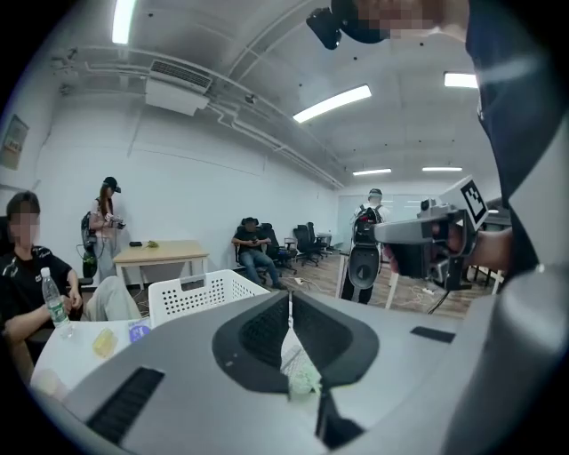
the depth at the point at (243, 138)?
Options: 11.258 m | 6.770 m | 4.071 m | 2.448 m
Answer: 2.448 m
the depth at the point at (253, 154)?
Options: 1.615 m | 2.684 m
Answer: 2.684 m
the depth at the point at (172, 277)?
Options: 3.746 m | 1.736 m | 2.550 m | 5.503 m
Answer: 1.736 m
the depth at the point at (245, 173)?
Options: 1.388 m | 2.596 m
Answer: 2.596 m
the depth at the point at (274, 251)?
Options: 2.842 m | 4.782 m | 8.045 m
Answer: 2.842 m
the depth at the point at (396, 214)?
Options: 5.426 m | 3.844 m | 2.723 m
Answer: 3.844 m
